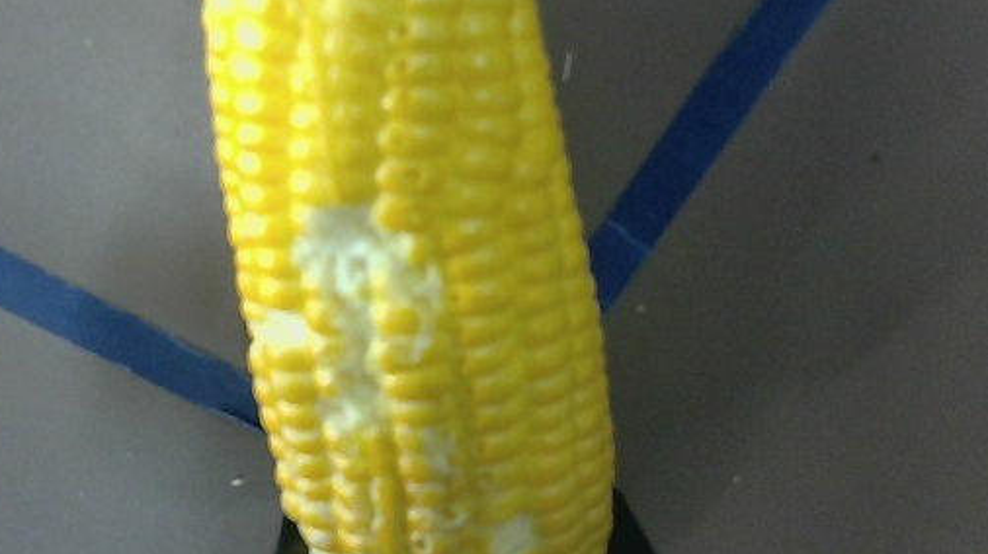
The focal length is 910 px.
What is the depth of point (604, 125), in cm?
16.0
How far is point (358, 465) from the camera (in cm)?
12.2
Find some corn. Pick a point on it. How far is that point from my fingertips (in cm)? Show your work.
Where the fingertips would meet: at (452, 542), depth ~ 16.0 cm
Corn: at (418, 291), depth ~ 11.4 cm
Forward = object depth - fingertip depth = 11.4 - 16.0 = -4.6 cm
Right of the fingertips ~ -0.8 cm
Down from the fingertips ~ -4.8 cm
Total distance = sqrt(forward**2 + right**2 + down**2) = sqrt((-4.6)**2 + (-0.8)**2 + (-4.8)**2) = 6.7 cm
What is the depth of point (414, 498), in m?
0.121
